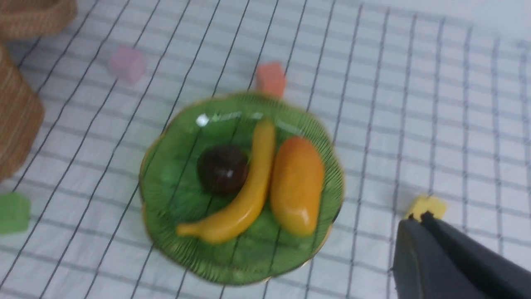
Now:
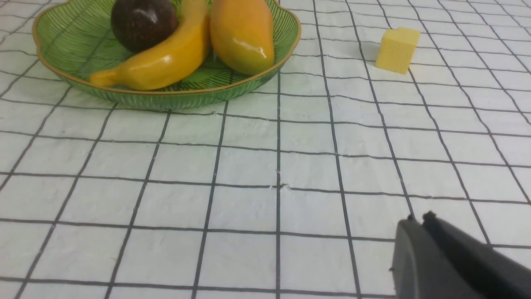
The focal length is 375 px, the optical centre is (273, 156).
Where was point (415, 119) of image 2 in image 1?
out of view
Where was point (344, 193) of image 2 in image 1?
out of view
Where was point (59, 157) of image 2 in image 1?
out of view
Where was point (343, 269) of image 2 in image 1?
out of view
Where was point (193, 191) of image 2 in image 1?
out of view
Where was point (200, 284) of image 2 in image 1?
out of view
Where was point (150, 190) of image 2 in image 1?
out of view
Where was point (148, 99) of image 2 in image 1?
[216, 271]
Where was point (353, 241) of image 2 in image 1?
out of view
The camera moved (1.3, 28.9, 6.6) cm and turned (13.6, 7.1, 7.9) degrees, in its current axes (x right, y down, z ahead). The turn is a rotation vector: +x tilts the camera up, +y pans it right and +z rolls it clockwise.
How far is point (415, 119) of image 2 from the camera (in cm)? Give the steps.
Match in image 1: out of view, so can't triangulate
Estimated depth: about 35.7 cm
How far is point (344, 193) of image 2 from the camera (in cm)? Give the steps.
Match in image 1: out of view, so can't triangulate
Estimated depth: about 28.7 cm
